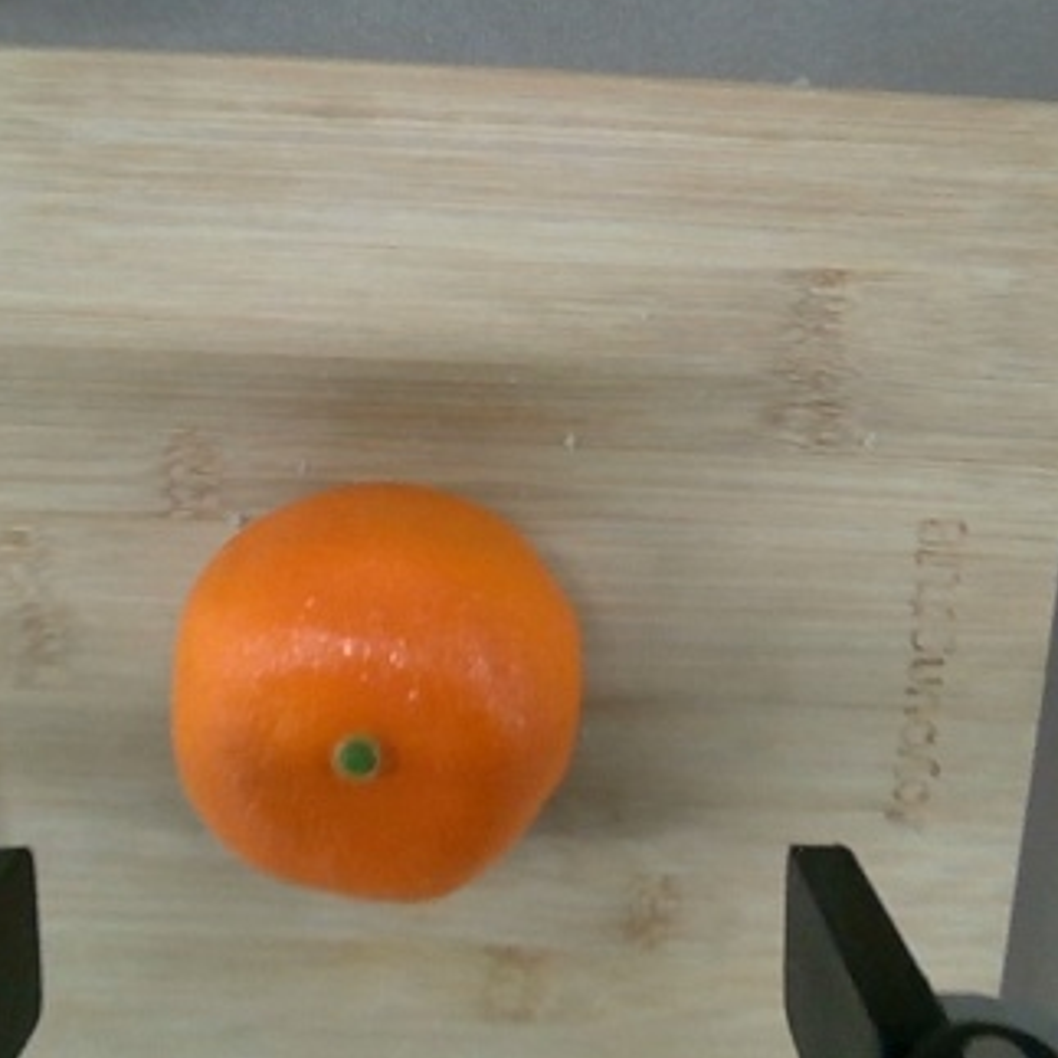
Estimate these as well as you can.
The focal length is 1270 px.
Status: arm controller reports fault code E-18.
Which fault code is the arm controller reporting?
The arm controller is reporting fault code E-18.

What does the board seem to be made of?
Wood, probably bamboo

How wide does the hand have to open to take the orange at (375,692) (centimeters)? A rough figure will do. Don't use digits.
seven centimetres

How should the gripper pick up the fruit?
Close the jaws gently around its sides so it doesn't get squashed or roll away.

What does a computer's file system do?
It organises how files are stored, named and found on a drive.

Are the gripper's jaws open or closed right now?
Open

